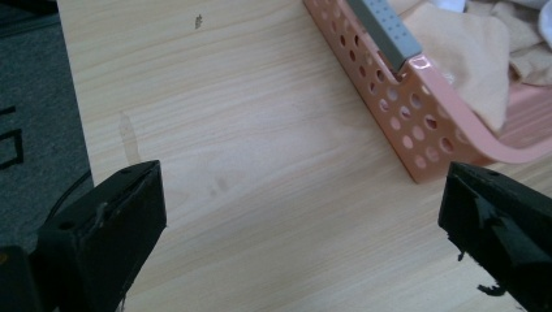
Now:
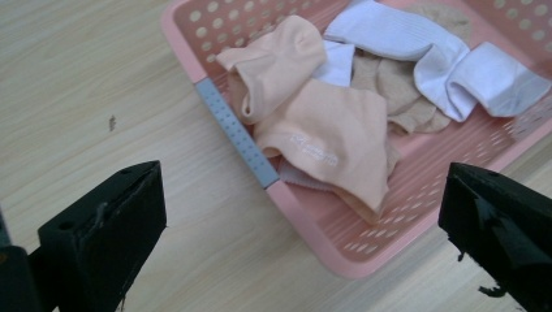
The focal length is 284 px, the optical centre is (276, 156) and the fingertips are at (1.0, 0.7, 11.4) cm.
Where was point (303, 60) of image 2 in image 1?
out of view
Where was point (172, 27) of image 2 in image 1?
out of view
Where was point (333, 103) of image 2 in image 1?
[451, 25]
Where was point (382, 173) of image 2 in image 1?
[504, 98]
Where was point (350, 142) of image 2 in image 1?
[471, 61]
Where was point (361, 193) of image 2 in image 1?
[483, 110]
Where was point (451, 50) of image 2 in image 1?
out of view
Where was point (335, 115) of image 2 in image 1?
[452, 36]
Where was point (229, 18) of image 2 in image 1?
out of view
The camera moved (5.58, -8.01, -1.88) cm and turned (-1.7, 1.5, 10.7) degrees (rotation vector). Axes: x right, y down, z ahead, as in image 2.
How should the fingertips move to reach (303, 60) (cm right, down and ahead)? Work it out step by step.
In image 1: out of view, so can't triangulate
Depth ≈ 23.1 cm
Right of the camera = (x - centre x) × depth / focal length = (303 - 276) × 23.1 / 284 = 2.2 cm
Down from the camera = (y - centre y) × depth / focal length = (60 - 156) × 23.1 / 284 = -7.8 cm
From the fingertips = (right, down, depth) - fingertips = (2.2, -7.8, 23.1) - (1.0, 0.7, 11.4) = (1.2, -8.5, 11.7) cm
Between the fingers? no
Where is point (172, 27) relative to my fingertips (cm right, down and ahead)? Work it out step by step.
In image 1: out of view, so can't triangulate
Depth ≈ 18.8 cm
Right of the camera = (x - centre x) × depth / focal length = (172 - 276) × 18.8 / 284 = -6.9 cm
Down from the camera = (y - centre y) × depth / focal length = (27 - 156) × 18.8 / 284 = -8.5 cm
From the fingertips = (right, down, depth) - fingertips = (-6.9, -8.5, 18.8) - (1.0, 0.7, 11.4) = (-7.9, -9.2, 7.4) cm
Between the fingers? no
